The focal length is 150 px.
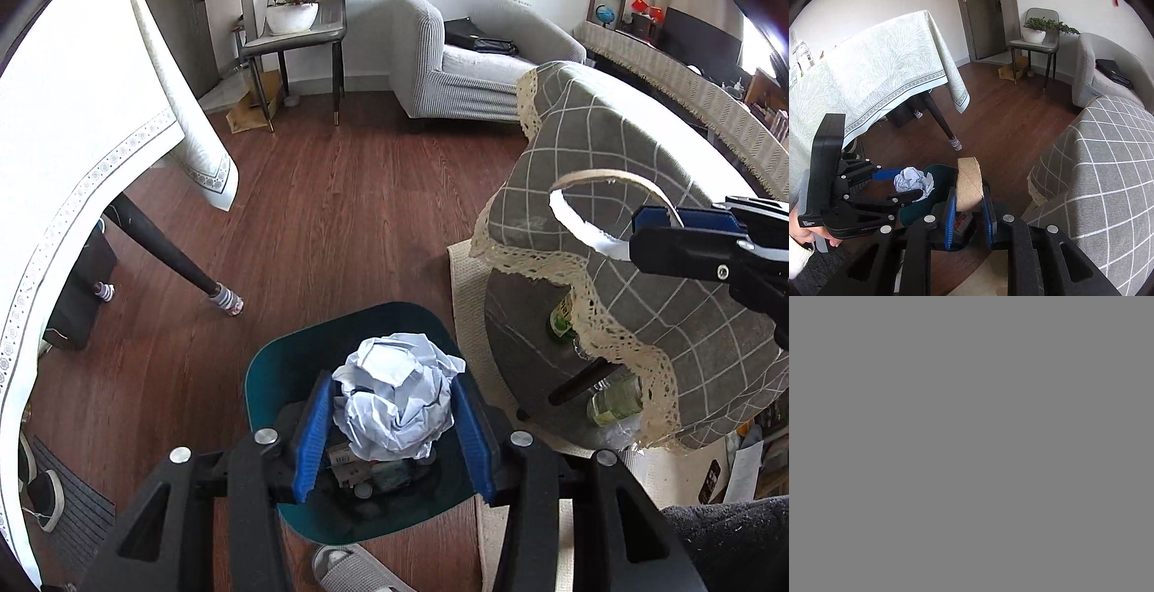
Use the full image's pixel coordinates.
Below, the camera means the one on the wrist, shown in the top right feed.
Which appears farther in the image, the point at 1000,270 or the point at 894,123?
the point at 894,123

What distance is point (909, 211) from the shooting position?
0.387m

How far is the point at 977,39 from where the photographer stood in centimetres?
182.6

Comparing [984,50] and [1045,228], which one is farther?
[984,50]

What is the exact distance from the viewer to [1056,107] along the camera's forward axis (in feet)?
3.217

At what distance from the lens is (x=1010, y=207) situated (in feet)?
1.911

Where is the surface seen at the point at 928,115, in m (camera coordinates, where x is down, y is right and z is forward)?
(-0.267, -0.347, 1.140)

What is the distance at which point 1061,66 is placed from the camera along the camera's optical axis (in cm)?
113.8

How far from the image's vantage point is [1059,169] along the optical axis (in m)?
0.179

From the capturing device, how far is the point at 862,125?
1.122 ft

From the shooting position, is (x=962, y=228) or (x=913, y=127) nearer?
(x=962, y=228)

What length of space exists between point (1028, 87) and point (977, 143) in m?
0.844

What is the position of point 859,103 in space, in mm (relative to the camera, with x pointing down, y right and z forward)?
(-130, -317, 310)

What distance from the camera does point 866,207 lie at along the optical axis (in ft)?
0.408

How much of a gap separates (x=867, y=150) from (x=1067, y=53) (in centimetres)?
206.0

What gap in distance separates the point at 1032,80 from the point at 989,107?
2.283 ft

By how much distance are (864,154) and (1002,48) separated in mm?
2716

